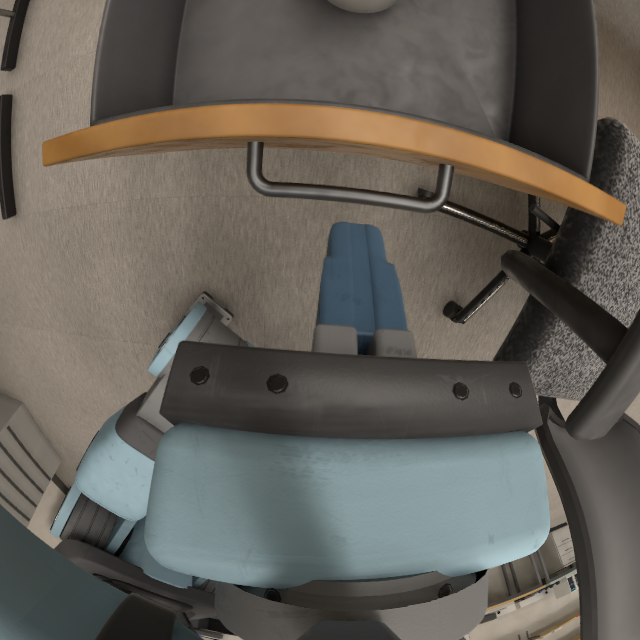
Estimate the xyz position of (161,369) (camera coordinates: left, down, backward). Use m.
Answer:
(0.212, 0.066, -0.360)

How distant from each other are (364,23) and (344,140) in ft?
0.624

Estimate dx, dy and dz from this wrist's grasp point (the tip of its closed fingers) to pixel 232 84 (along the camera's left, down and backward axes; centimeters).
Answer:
(9.1, -18.3, -7.5)

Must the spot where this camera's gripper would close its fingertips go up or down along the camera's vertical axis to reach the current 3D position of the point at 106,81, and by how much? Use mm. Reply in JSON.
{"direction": "up", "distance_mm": 127}

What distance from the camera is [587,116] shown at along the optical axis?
0.117 meters

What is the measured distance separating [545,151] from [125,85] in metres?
0.329

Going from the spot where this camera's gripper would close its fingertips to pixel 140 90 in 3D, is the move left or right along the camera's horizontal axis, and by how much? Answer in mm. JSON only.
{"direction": "left", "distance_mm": 151}

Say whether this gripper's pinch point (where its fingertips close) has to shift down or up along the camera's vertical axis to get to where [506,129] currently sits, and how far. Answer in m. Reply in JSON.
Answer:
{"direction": "up", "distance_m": 0.161}

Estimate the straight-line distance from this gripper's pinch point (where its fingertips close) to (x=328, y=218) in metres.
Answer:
0.660

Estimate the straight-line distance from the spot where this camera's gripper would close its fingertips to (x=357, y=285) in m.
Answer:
0.039

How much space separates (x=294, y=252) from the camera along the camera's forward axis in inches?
31.14

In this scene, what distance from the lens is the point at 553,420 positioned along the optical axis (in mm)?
363

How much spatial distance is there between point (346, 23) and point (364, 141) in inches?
7.38

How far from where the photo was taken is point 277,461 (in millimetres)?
53

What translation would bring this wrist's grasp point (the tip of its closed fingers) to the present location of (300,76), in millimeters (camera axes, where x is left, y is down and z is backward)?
(30, -185, -74)

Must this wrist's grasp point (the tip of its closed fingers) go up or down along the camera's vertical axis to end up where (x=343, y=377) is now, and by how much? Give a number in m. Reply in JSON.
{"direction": "down", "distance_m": 0.040}

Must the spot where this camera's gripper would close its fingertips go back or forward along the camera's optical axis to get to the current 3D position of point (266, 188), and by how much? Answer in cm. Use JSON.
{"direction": "forward", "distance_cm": 4.0}

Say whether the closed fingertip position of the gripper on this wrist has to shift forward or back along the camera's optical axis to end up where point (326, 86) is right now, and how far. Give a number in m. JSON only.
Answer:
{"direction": "forward", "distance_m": 0.079}

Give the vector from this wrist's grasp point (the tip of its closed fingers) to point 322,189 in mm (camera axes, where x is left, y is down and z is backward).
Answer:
(11, -51, -41)

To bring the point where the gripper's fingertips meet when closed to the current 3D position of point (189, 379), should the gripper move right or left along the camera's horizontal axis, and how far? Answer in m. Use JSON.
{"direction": "left", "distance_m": 0.042}
